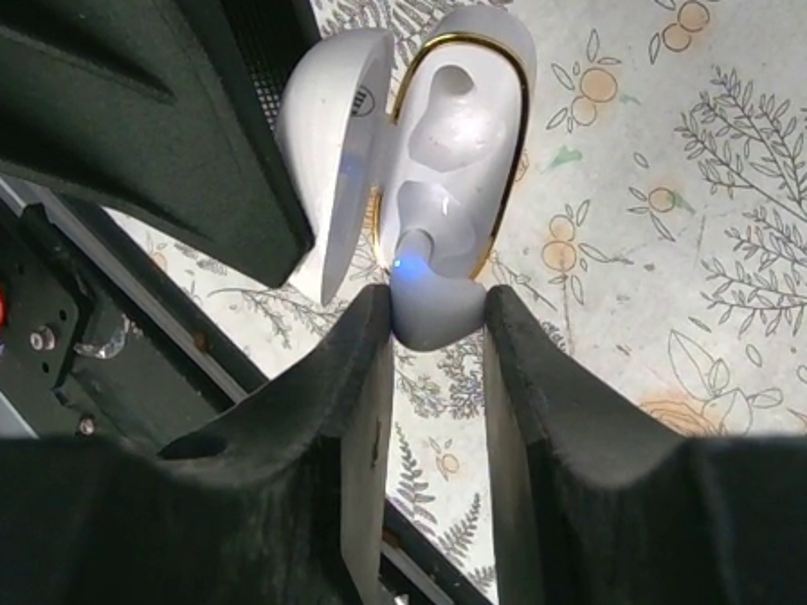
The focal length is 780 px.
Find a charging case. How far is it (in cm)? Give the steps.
Location: (411, 159)
Opposite edges: (277, 137), (509, 191)
Size in pixels = √((509 - 277)² + (191 - 137)²) = 238 px
True size ≈ 4.2 cm
Distance from the camera = focal length × true size / size in pixels = 780 × 4.2 / 238 = 13.8 cm
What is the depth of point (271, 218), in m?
0.12
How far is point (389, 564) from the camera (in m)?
0.34
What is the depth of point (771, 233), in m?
0.24
